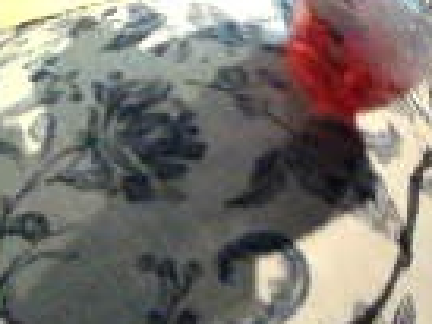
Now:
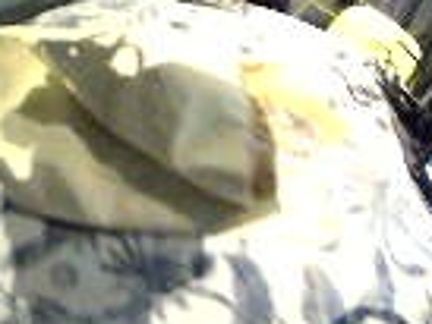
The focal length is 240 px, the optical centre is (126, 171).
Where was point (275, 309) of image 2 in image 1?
[170, 22]
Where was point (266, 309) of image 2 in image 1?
[160, 22]
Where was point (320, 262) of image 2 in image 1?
[212, 1]
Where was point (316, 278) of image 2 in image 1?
[209, 7]
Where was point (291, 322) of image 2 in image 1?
[186, 26]
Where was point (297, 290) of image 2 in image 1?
[190, 13]
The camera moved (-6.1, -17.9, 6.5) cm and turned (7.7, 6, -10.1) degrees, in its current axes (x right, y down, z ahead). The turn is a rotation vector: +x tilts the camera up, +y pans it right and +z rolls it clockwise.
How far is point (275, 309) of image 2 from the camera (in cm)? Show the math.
Same point in image 1: (170, 22)
Lens distortion: too large to triangulate
Depth by eye: about 12.2 cm
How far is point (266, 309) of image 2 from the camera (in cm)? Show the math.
Same point in image 1: (160, 22)
Lens distortion: too large to triangulate
Depth by eye: about 12.2 cm
